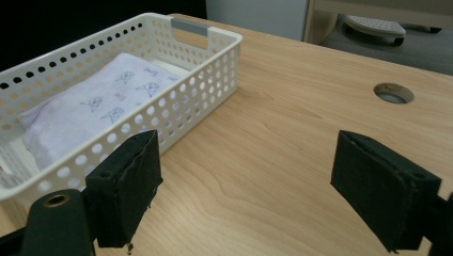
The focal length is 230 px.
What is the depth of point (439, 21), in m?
1.01
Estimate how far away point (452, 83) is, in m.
0.33
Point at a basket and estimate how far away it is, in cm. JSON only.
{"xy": [142, 36], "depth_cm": 40.3}
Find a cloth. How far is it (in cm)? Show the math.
Position in the image: (71, 117)
Edges: (26, 144), (155, 65)
Size in the image = √((155 - 26)² + (144 - 65)²) = 151 px
Actual size ≈ 19.2 cm
Distance from the camera = focal length × actual size / size in the image = 230 × 19.2 / 151 = 29.2 cm
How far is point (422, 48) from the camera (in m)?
1.46
